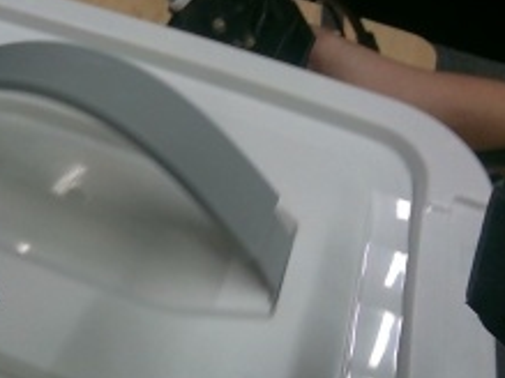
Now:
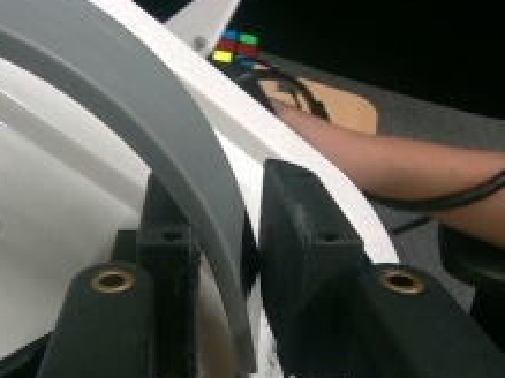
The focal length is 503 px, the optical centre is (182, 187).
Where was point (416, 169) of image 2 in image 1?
[485, 112]
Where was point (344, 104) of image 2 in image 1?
[399, 42]
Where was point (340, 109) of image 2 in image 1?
[394, 46]
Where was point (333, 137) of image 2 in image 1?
[385, 71]
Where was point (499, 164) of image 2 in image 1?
out of view
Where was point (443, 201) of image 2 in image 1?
out of view
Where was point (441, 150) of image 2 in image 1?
out of view
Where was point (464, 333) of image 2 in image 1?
on the gripper
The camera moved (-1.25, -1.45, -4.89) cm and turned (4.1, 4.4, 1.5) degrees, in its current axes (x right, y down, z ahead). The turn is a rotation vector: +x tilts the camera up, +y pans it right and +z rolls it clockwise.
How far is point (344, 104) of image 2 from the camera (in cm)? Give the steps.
Match in image 1: (399, 42)
Lens distortion: small
With the camera's turn undone = (399, 42) rotated by (-4.1, -4.4, -1.5) degrees = (348, 79)
Disparity in y = 79 − 104 = -25 px
Pixels from centre = 79 − 187 = -108 px
Depth = (focal length × move down − pixels from centre × move ahead) ÷ disparity = (503 × (-1.45) − (-108) × (-4.89)) ÷ (-25) = (-729.35 − 528.12) ÷ (-25) = -1257.47 ÷ (-25) = 50.3 cm
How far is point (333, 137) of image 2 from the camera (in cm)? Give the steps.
Match in image 1: (385, 71)
Lens distortion: small
With the camera's turn undone = (385, 71) rotated by (-4.1, -4.4, -1.5) degrees = (336, 106)
Disparity in y = 106 − 137 = -31 px
Pixels from centre = 106 − 187 = -81 px
Depth = (focal length × move down − pixels from centre × move ahead) ÷ disparity = (503 × (-1.45) − (-81) × (-4.89)) ÷ (-31) = (-729.35 − 396.09) ÷ (-31) = -1125.44 ÷ (-31) = 36.3 cm
